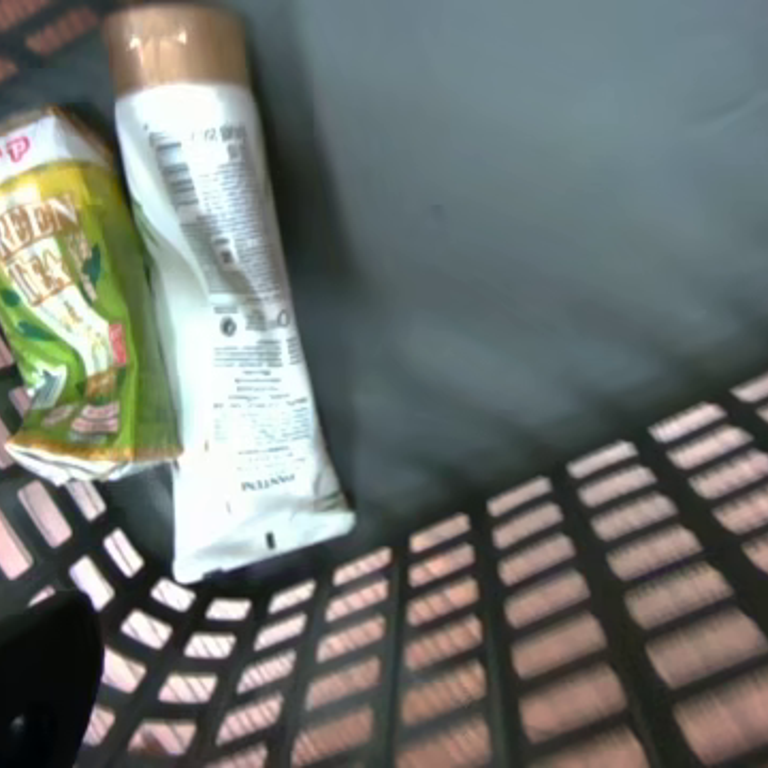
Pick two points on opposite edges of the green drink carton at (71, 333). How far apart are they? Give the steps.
True size ≈ 13.2 cm
Opposite edges: (11, 118), (113, 479)
Apparent size = √((113 − 11)² + (479 − 118)²) = 375 px
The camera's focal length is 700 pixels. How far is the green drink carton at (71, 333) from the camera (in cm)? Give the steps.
Distance from the camera = focal length × true size / apparent size = 700 × 13.2 / 375 = 24.6 cm
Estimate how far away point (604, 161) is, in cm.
27.7
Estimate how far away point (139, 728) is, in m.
0.236
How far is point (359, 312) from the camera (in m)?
0.292
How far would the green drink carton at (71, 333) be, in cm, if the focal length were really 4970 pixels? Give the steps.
Distance from the camera = focal length × true size / apparent size = 4970 × 13.2 / 375 = 174.9 cm
